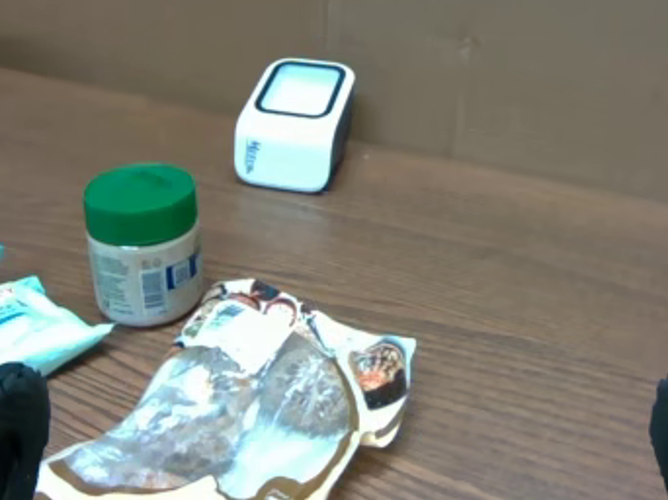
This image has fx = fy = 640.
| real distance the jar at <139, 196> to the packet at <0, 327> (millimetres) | 101 |
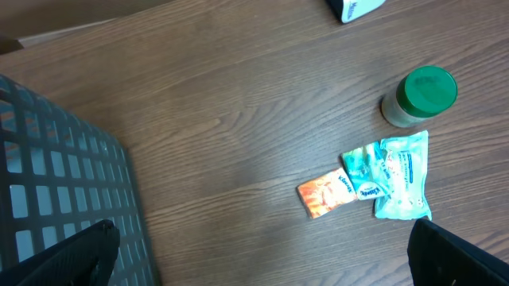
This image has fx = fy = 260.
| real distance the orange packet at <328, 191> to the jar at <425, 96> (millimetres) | 179 |
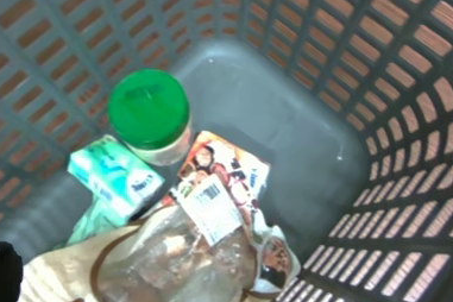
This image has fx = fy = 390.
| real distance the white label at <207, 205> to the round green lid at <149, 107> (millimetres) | 96 |
